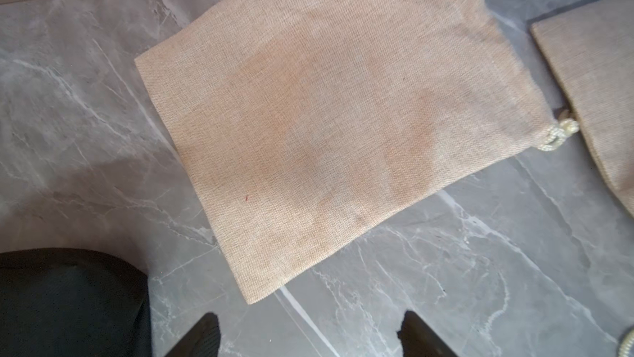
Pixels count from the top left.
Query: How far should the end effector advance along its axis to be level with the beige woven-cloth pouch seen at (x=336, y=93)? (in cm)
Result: Around 12.9 cm to go.
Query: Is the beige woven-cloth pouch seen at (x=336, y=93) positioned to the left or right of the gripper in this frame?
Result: Should be right.
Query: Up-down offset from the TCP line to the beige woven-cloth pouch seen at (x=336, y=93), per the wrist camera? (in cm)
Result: A correction of 6.5 cm up.
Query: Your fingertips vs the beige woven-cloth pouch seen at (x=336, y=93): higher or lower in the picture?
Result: The fingertips are lower in the picture.
